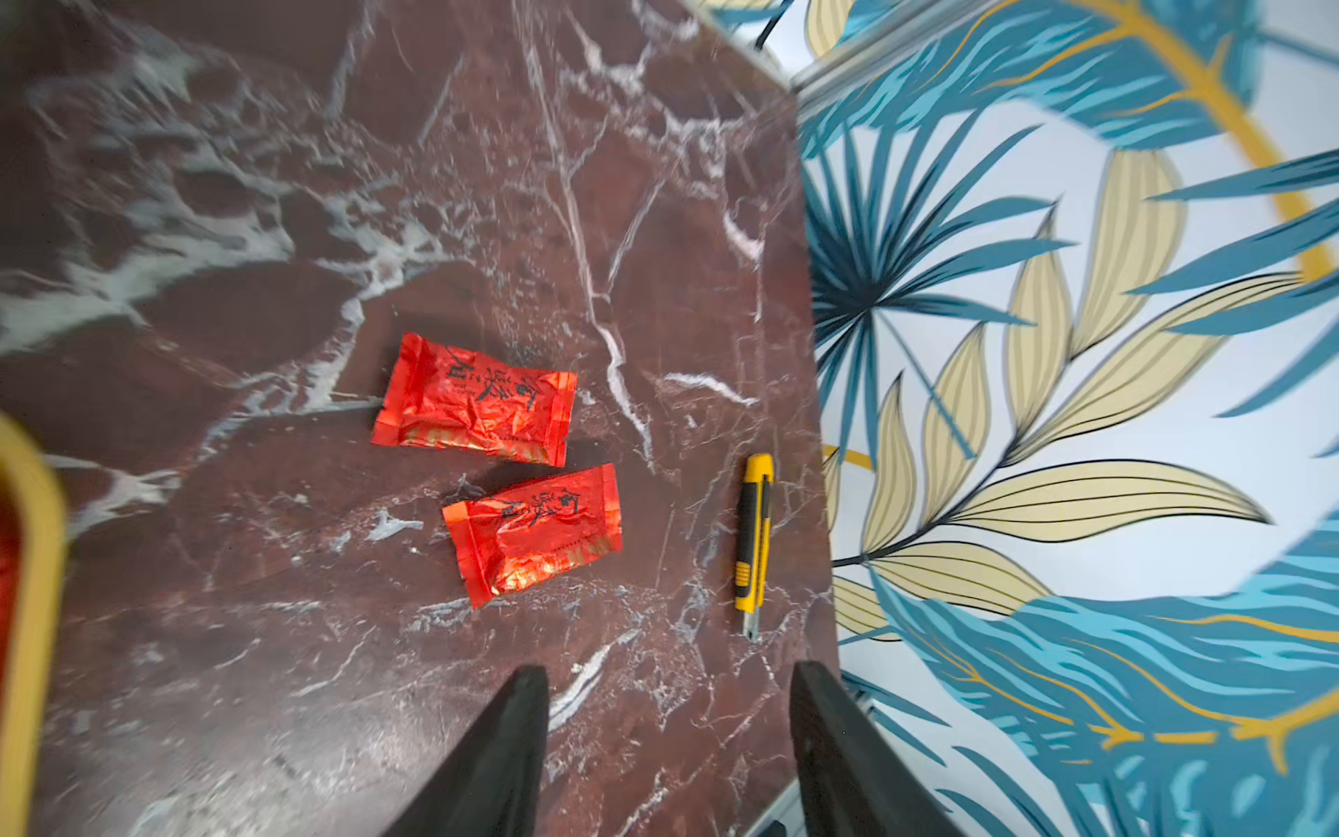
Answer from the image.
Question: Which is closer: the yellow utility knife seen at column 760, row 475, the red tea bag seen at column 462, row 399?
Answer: red tea bag

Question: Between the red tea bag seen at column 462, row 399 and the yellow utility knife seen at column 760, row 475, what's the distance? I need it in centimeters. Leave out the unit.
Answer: 28.3

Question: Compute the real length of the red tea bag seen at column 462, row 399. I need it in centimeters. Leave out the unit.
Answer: 9.5

